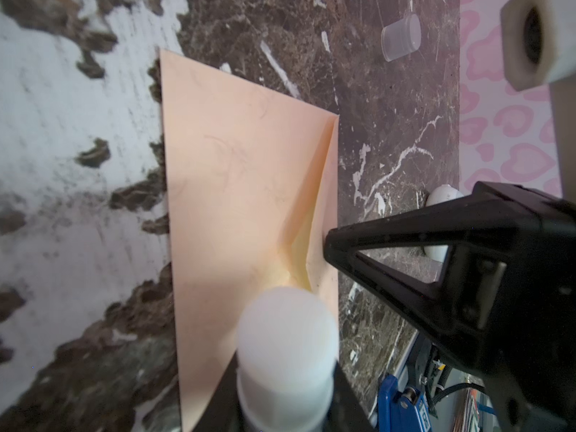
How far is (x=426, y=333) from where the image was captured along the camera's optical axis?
112mm

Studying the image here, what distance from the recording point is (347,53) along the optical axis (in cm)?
17.1

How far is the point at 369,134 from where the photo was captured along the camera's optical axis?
0.665 ft

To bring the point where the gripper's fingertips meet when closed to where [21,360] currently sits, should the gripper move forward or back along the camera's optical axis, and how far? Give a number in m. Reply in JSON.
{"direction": "back", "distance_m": 0.033}

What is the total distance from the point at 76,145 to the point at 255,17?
9.2cm

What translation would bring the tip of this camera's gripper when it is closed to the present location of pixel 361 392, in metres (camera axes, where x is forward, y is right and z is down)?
(0.119, 0.067, 0.094)

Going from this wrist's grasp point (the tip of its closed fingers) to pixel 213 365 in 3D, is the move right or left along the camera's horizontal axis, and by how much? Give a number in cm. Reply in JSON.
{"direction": "left", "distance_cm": 2.8}

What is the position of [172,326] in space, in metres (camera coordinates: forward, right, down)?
(0.090, -0.043, 0.039)

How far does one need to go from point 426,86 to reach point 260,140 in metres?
0.303

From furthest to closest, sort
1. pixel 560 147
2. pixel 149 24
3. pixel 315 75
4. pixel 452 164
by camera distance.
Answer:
1. pixel 452 164
2. pixel 315 75
3. pixel 560 147
4. pixel 149 24

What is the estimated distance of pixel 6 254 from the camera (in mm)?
59

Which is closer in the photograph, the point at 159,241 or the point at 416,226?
the point at 159,241

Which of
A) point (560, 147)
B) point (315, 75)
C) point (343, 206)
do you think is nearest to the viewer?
point (560, 147)

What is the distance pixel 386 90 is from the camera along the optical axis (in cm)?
22.3

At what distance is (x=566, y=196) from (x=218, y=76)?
0.491ft

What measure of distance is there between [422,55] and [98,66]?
0.345 meters

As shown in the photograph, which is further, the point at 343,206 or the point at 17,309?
the point at 343,206

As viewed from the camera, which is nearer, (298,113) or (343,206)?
(298,113)

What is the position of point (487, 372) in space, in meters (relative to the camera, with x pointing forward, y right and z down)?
(0.101, 0.081, 0.060)

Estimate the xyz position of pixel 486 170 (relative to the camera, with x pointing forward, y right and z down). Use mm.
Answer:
(537, 432, -92)

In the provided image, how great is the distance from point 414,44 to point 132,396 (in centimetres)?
27.7

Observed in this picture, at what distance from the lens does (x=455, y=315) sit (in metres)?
0.106

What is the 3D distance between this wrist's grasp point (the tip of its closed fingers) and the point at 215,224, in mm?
55

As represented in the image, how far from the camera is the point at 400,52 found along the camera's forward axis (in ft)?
0.696

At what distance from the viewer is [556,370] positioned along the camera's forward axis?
81 millimetres

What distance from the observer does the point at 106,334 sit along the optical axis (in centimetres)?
7.5

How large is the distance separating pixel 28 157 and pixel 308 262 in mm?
121
